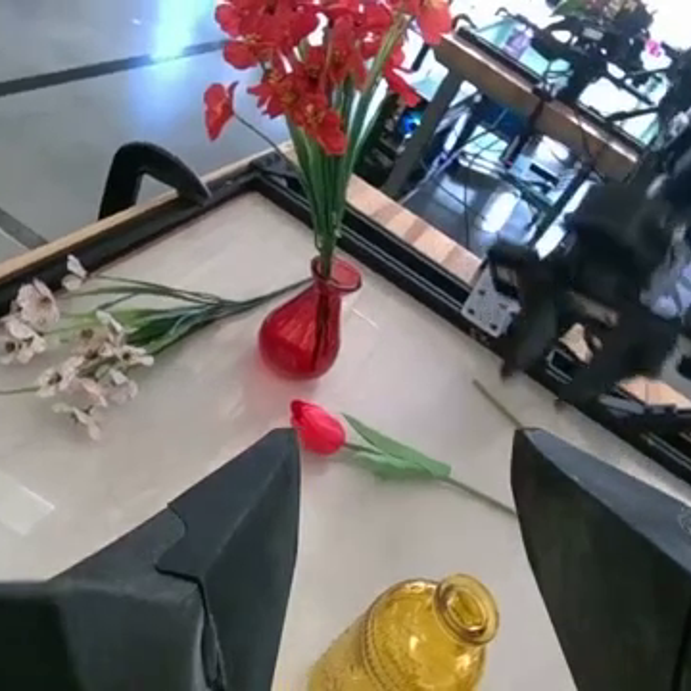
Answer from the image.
**Question:** Which side of the red vase near column 298, row 334, left or right, should a spoon go if it must sit between the red vase near column 298, row 334 and the long leaf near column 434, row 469 in the picture?
**Answer:** Right.

**Question:** To shift a digital zoom from framing the long leaf to framing the red vase near column 298, row 334, which horizontal direction must the view pan in the image, right or left?
**Answer:** Left.

**Question:** If you cropped rows off the bottom of the photo one at a time, which of the red vase near column 298, row 334 or the long leaf would disappear first?
**Answer:** The long leaf.

**Question:** Suppose the photo is turned upside down. Does the long leaf end up nearer the bottom than the red vase near column 298, row 334?
**Answer:** No.

